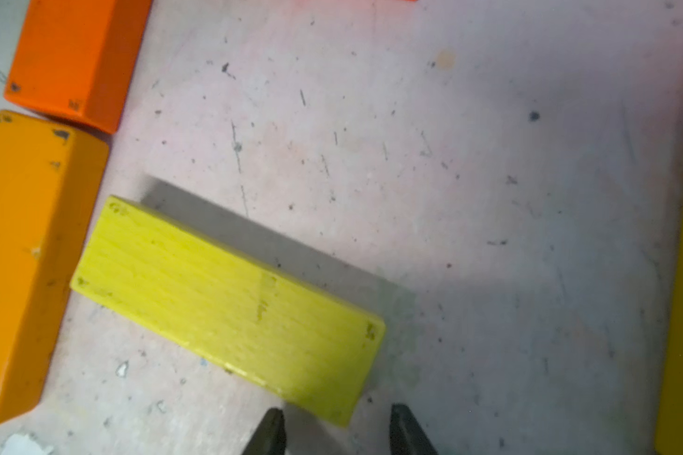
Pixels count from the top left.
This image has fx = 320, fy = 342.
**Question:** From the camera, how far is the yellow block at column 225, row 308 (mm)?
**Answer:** About 89 mm

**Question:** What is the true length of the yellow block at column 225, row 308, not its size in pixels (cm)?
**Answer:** About 8.7 cm

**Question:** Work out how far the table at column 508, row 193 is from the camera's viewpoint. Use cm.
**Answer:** About 9.8 cm

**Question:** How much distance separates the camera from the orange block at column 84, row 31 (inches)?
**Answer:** About 3.9 in

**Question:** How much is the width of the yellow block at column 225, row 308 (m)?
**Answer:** About 0.029 m

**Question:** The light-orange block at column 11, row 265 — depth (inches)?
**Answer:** About 3.8 in

